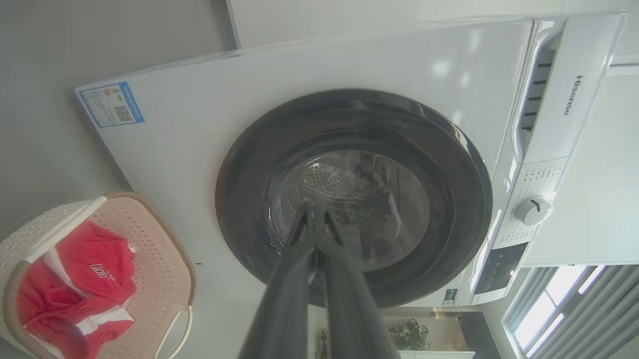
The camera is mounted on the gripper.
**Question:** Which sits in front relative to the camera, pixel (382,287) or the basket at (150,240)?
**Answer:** The basket at (150,240) is in front.

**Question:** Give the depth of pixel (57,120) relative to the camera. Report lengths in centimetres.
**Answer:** Maybe 40.8 cm.

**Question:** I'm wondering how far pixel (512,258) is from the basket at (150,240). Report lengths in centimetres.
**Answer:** 72.1 cm

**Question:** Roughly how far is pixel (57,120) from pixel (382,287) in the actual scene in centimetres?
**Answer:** They're about 69.7 cm apart.

